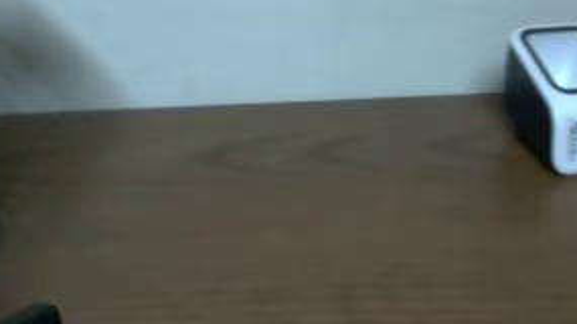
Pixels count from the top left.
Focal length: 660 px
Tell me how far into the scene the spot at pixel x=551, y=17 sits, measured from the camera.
approx. 23.9 in
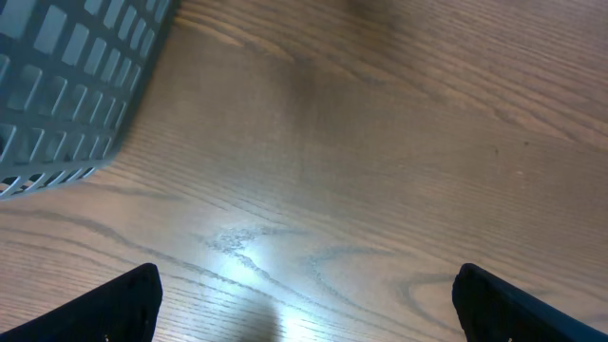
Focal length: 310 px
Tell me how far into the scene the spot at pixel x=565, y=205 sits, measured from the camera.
approx. 14.6 in
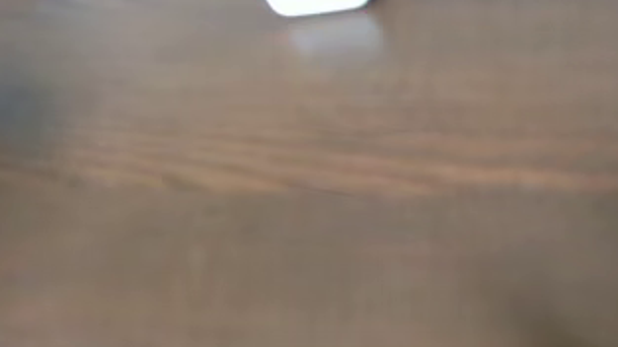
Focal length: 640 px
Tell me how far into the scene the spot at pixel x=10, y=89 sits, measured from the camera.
approx. 23.4 in
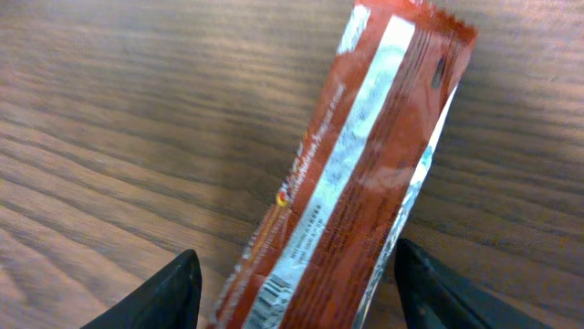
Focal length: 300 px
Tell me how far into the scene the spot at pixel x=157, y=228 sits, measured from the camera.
approx. 4.8 in
